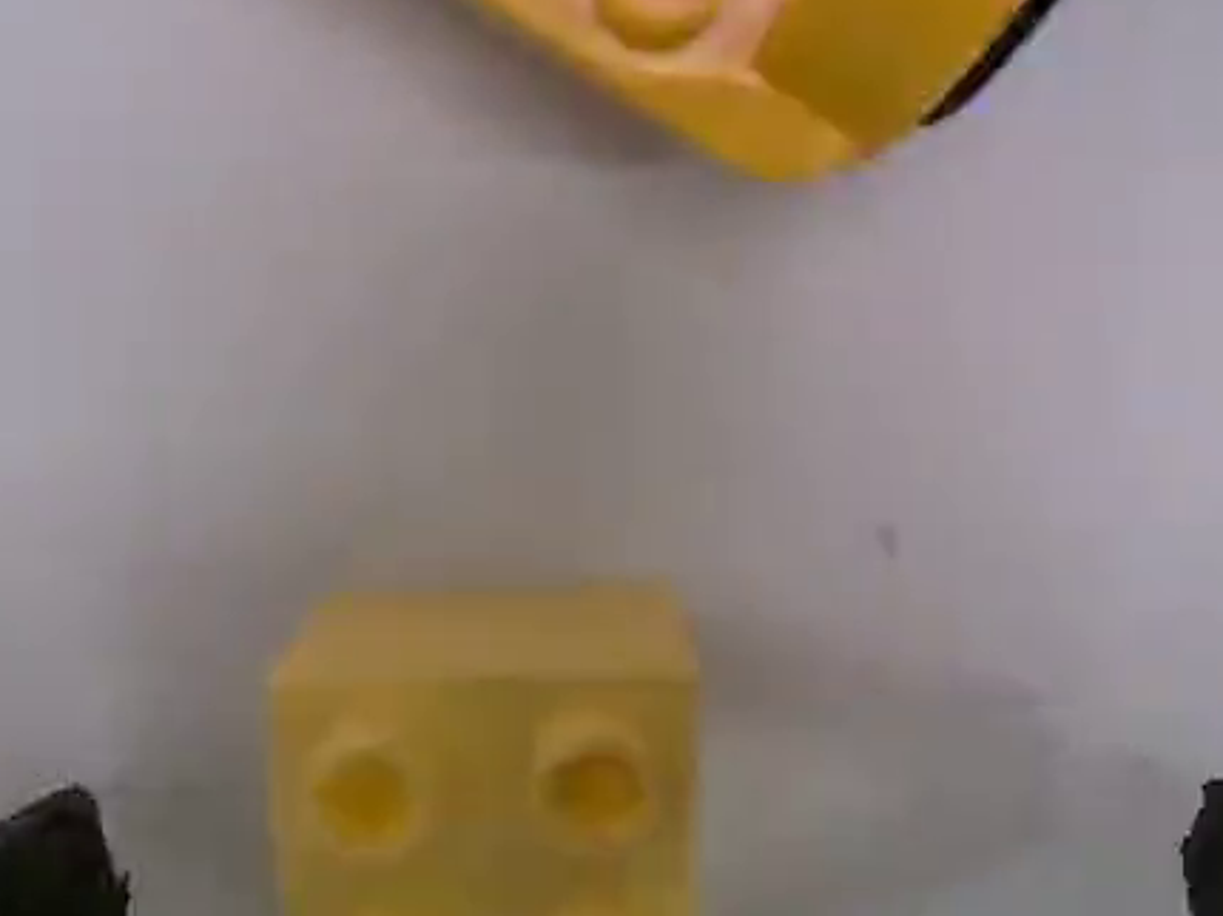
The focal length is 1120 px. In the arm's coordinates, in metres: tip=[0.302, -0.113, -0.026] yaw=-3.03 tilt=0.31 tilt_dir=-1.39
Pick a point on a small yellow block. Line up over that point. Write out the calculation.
Small yellow block: at (484, 752)
Going straight down, the gripper lands at: (655, 846)
Gap right in the picture ~ -0.013 m
Gap up in the picture ~ 0.013 m
Picture right, in the arm's axes = (cos(yaw), sin(yaw)) = (cos(-3.03), sin(-3.03)) = (-0.994, -0.111)
Picture up, in the arm's axes = (-sin(yaw), cos(yaw)) = (0.111, -0.994)
Move = gap right * picture right + gap up * picture up = -0.013 * (-0.994, -0.111) + 0.013 * (0.111, -0.994) = (0.014, -0.011) m
New position = tip + move = (0.302, -0.113) + (0.014, -0.011) = (0.316, -0.124) m
Distance to move = sqrt(0.014**2 + (-0.011)**2) = 0.018 m
Lined up before moving (within 0.02 m)? 0.018 < 0.02, so yes
